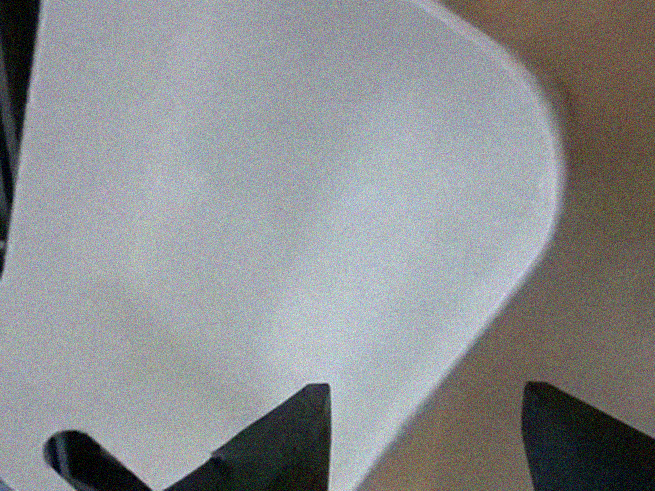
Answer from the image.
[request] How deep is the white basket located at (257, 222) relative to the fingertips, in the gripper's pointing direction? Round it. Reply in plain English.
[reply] Looks like 4 inches.
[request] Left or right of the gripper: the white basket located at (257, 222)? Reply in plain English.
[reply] Easy: left.
